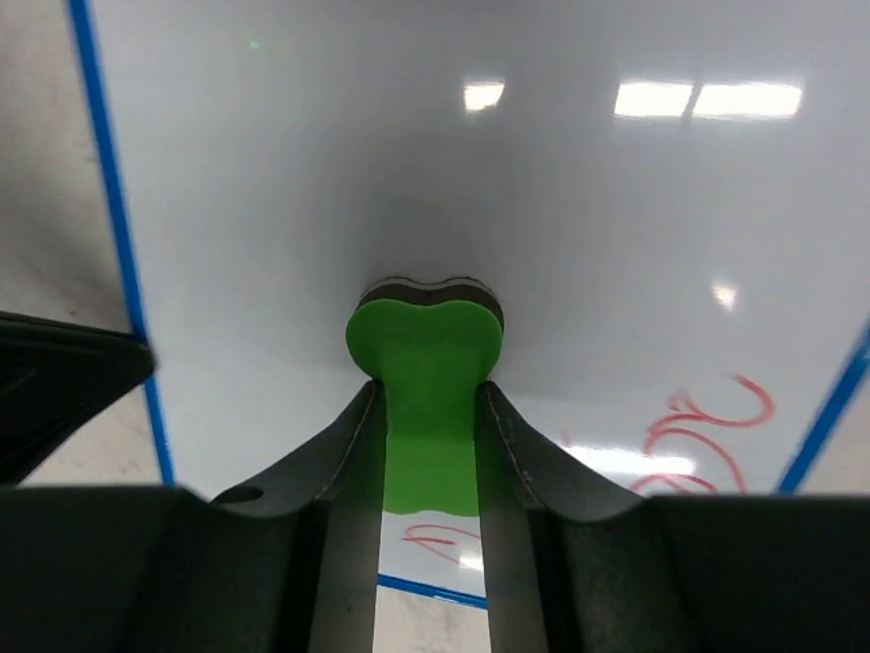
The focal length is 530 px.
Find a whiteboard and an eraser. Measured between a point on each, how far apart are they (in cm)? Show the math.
Whiteboard: at (409, 150), depth ≈ 13.8 cm
Eraser: at (423, 340), depth ≈ 14.5 cm
Gap in the image plane ≈ 5.0 cm
Depth gap = 14.5 − 13.8 = 0.7 cm
Total distance = √(gap in the image plane² + depth gap²) = √(5.0² + 0.7²) = 5.0 cm
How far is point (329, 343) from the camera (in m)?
0.174
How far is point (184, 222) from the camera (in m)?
0.164
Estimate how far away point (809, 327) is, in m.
0.140
